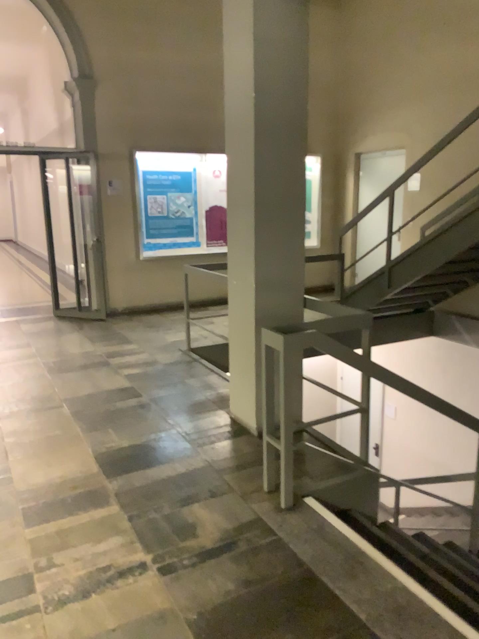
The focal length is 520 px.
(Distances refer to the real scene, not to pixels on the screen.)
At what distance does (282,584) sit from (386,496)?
1.68m

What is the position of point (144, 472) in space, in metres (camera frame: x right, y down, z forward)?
(-0.54, 0.91, 2.99)

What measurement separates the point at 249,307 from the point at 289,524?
1358 millimetres

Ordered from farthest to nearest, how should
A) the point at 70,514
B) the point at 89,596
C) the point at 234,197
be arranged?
the point at 234,197, the point at 70,514, the point at 89,596

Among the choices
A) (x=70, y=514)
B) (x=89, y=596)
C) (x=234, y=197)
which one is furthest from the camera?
(x=234, y=197)

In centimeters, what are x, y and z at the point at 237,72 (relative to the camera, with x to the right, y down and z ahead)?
(-1, -139, 303)

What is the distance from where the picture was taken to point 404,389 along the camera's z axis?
9.41 ft

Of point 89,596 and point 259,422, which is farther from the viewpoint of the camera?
point 259,422

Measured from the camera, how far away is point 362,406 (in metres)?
3.09

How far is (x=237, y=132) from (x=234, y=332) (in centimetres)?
127

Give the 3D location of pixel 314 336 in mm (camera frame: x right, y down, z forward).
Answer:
(384, 124, 2641)

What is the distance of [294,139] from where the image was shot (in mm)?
3170

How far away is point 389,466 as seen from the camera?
389cm

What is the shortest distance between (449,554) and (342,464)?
74 cm

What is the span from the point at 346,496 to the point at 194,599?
1.17 meters

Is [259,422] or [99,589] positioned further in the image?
[259,422]

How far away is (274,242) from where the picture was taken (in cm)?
326

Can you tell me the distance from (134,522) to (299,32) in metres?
2.83

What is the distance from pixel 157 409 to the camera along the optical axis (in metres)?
3.89

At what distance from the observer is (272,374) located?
2789 millimetres

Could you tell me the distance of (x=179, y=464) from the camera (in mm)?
3074

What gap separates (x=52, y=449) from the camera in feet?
10.8

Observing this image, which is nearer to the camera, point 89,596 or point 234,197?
point 89,596
